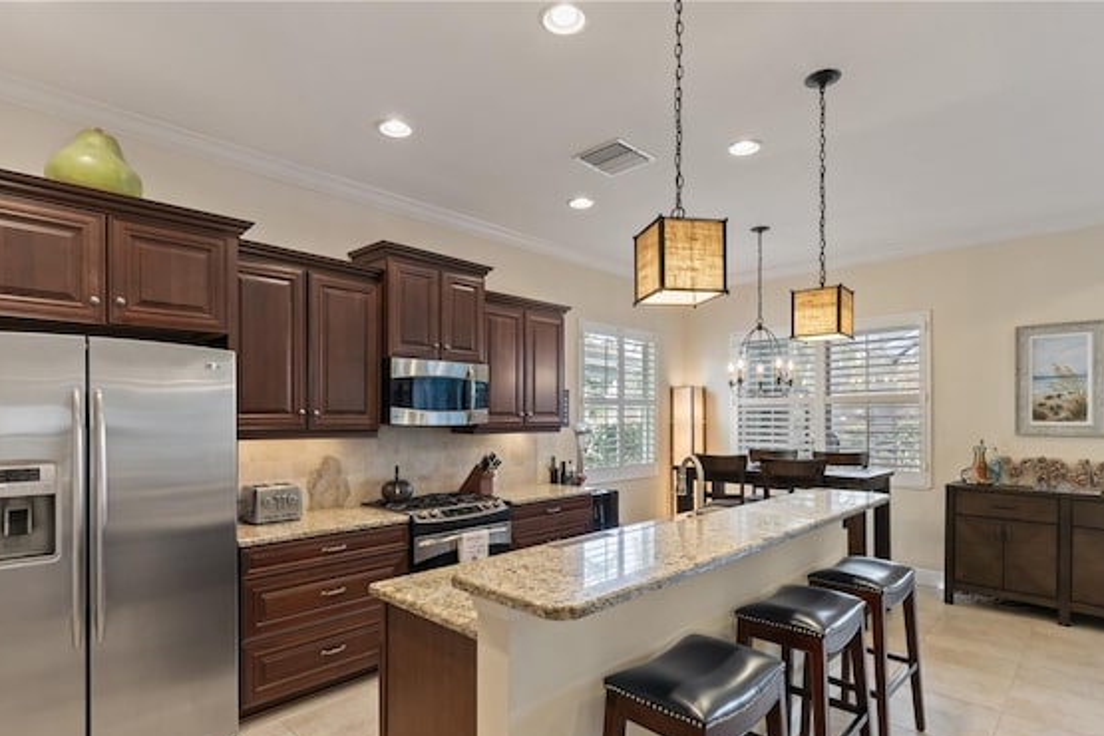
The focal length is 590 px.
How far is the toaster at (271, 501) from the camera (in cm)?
326.2
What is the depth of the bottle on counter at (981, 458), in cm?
476.8
